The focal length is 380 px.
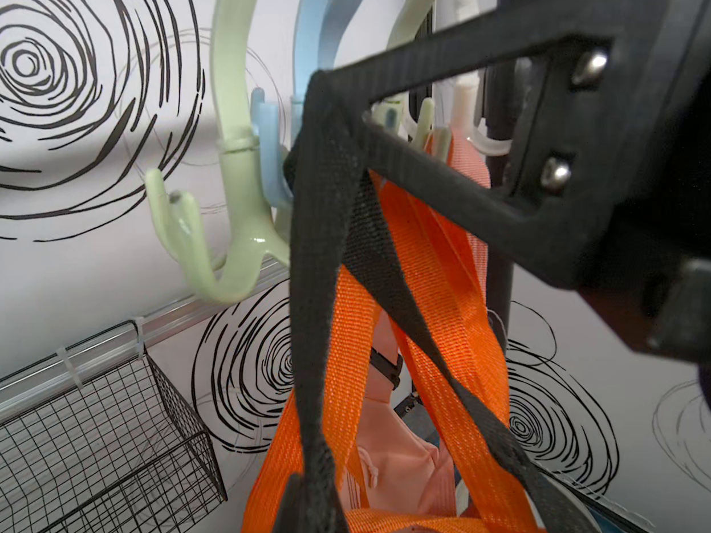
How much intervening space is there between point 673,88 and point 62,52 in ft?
1.40

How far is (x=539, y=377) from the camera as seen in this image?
2.322 feet

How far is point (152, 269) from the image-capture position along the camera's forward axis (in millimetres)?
423

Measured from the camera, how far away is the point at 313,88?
10.3 cm

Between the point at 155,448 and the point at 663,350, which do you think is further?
the point at 155,448

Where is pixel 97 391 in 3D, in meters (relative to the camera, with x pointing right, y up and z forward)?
(-0.286, -0.130, 0.390)

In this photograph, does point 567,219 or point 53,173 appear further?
point 53,173

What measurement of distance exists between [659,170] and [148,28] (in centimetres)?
43.6

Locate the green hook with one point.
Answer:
(235, 255)

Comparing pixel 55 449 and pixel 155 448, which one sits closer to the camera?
pixel 55 449

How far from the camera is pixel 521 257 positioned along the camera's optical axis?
0.10 metres

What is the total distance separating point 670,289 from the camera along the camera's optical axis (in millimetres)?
77

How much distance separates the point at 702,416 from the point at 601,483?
0.688ft

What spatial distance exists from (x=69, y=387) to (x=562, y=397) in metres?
0.72

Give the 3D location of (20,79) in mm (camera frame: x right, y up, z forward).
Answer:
(-292, 153, 300)

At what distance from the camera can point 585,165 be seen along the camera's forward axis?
3.52 inches

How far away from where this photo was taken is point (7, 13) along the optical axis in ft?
0.93

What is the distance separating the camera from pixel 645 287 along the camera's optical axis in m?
0.08
